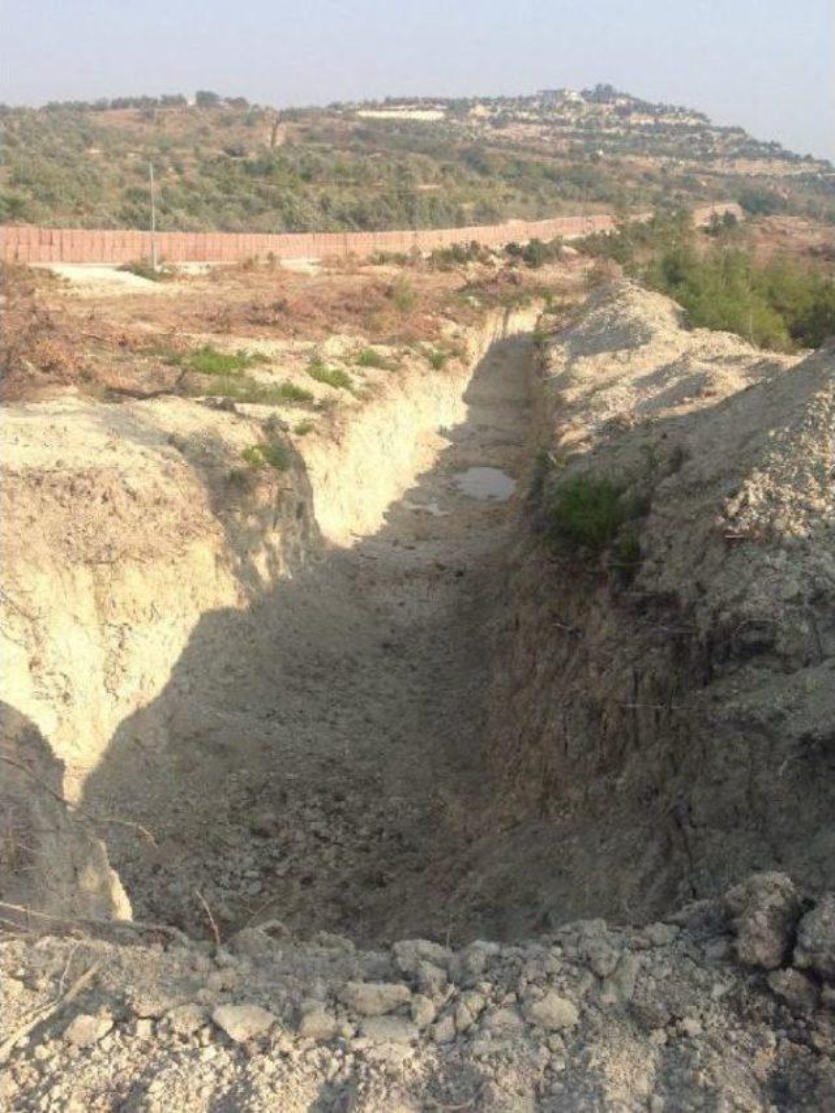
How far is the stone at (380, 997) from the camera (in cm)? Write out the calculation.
Edge pixels: (339, 999), (411, 999)
Actual span ≈ 29.9 cm
Span in the image = 411 - 339 = 72 px
Focal length ≈ 1040 px
Depth = focal length * actual span / span in the image = 1040 * 29.9 / 72 = 431.9 cm
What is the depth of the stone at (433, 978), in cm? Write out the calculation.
Edge pixels: (430, 962), (430, 996)
Actual span ≈ 14.7 cm
Span in the image = 996 - 962 = 34 px
Depth = focal length * actual span / span in the image = 1040 * 14.7 / 34 = 449.6 cm
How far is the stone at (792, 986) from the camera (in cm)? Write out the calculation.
Edge pixels: (769, 973), (817, 1004)
Actual span ≈ 23.0 cm
Span in the image = sqrt((817 - 769)^2 + (1004 - 973)^2) = 57 px
Depth = focal length * actual span / span in the image = 1040 * 23.0 / 57 = 419.6 cm
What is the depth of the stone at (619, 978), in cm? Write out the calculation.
Edge pixels: (627, 952), (612, 1004)
Actual span ≈ 22.5 cm
Span in the image = sqrt((627 - 612)^2 + (1004 - 952)^2) = 54 px
Depth = focal length * actual span / span in the image = 1040 * 22.5 / 54 = 433.3 cm
